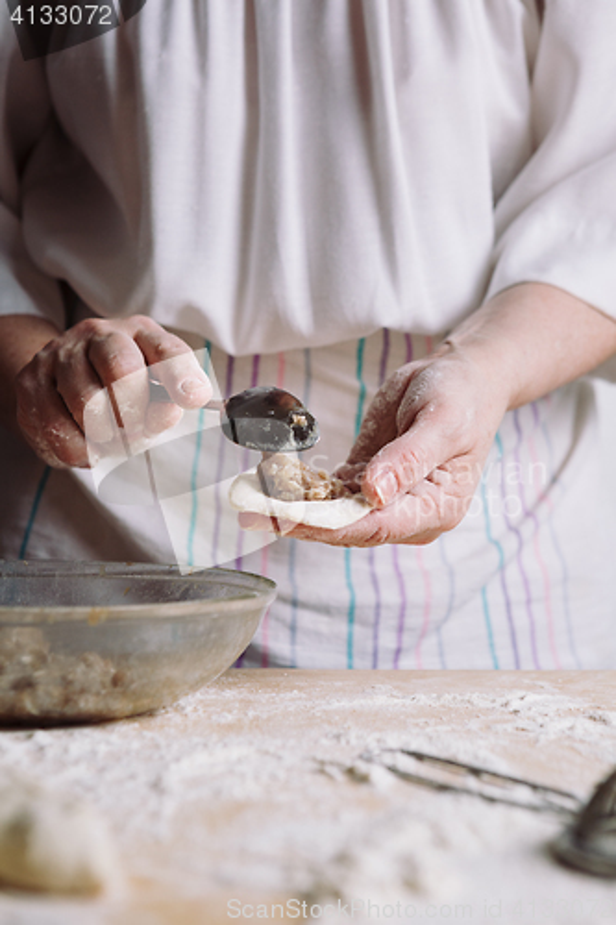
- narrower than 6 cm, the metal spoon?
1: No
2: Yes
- 2
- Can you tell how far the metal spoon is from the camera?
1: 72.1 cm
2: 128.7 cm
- 1
